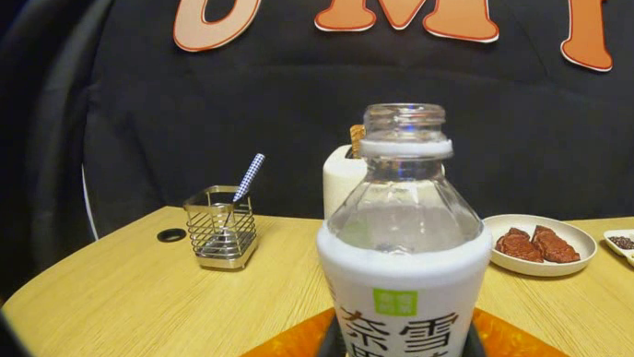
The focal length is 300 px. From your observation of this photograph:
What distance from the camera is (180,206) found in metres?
0.685

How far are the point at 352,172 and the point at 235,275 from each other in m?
0.212

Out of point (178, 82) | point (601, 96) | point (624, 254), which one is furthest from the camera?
point (178, 82)

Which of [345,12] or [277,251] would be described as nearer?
[277,251]

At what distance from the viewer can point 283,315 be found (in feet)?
0.863

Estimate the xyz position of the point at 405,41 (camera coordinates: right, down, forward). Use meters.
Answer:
(0.142, -0.283, 0.474)

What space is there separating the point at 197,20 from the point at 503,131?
0.720m

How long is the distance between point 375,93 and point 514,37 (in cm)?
30.5

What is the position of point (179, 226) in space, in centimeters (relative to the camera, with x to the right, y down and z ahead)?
(-26.3, 9.5, 51.6)

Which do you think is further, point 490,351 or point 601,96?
point 601,96

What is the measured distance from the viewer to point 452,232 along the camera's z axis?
79 mm

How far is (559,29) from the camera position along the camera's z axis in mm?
394

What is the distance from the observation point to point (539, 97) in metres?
0.439

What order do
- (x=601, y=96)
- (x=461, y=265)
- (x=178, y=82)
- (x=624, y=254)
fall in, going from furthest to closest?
1. (x=178, y=82)
2. (x=601, y=96)
3. (x=624, y=254)
4. (x=461, y=265)

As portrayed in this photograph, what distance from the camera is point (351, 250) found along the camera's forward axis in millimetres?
84

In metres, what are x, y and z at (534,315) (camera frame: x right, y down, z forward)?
(0.190, 0.150, 0.198)

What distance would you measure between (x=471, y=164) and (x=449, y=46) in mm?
257

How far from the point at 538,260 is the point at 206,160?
2.103 feet

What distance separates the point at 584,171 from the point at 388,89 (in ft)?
1.514

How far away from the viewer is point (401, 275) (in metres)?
0.074

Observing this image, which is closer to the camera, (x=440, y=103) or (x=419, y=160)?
(x=419, y=160)

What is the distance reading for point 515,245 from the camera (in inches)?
13.29

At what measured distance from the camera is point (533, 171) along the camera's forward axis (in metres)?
0.474
